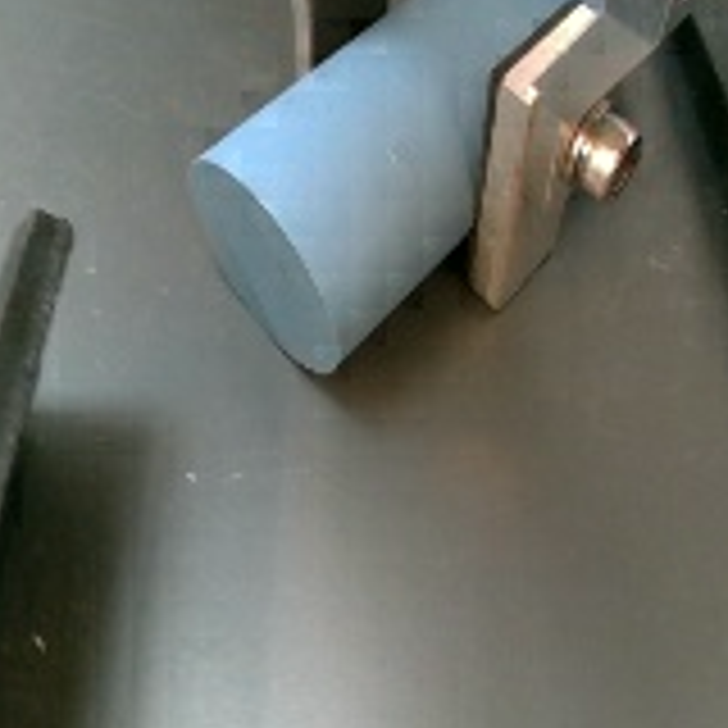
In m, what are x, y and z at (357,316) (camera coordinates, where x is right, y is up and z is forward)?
(-0.001, 0.006, 0.122)

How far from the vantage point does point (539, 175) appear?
0.12 meters

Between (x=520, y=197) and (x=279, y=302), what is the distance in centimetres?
4.5

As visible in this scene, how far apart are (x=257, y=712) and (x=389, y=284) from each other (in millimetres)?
55

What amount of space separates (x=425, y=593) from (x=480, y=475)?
1.8 centimetres

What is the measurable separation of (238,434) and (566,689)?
61 millimetres

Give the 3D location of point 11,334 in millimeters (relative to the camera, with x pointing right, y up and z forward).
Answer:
(-45, 3, 91)

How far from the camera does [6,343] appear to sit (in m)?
0.09

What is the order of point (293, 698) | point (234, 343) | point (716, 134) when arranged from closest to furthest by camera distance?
point (293, 698), point (234, 343), point (716, 134)

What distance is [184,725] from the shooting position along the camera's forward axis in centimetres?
10.4

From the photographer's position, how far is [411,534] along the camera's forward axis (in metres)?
0.12

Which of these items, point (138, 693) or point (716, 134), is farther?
point (716, 134)

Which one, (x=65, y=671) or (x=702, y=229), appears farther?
(x=702, y=229)

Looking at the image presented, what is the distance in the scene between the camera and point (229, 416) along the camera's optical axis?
0.13 metres

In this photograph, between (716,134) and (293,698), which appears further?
(716,134)

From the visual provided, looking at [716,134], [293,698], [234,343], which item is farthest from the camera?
[716,134]

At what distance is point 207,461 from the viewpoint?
4.87 inches

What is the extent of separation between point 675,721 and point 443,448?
0.05m

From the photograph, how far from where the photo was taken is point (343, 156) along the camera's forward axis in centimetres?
12.0

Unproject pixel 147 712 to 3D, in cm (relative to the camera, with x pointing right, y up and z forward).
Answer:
(-3.1, -3.8, 10.5)

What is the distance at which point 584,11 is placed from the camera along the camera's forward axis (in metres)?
0.11

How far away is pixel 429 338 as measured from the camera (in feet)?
0.44
